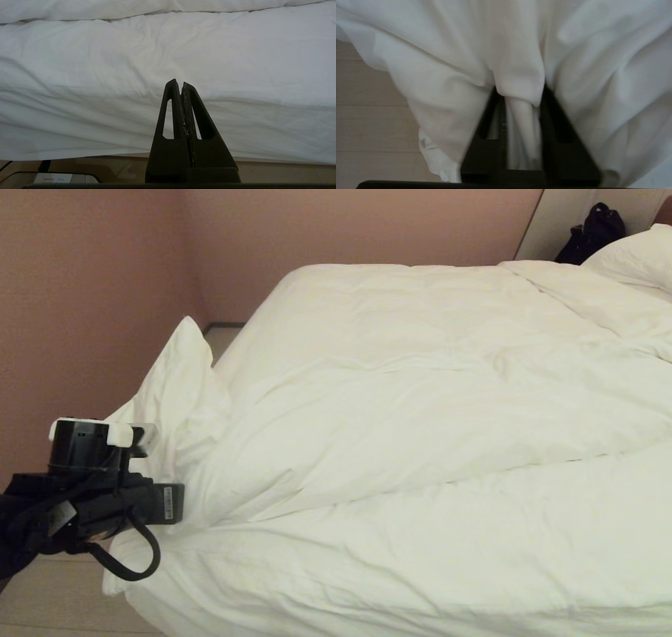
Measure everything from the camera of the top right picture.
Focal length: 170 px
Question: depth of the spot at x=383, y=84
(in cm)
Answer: 71 cm from the camera.

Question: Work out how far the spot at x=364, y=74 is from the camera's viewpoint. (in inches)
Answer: It's roughly 28 in from the lens.

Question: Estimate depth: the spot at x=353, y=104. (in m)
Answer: Around 0.71 m.

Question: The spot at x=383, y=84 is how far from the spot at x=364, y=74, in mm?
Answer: Just about 90 mm.

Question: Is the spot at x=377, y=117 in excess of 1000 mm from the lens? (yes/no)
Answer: no

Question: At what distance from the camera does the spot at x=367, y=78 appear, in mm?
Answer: It's 712 mm away.

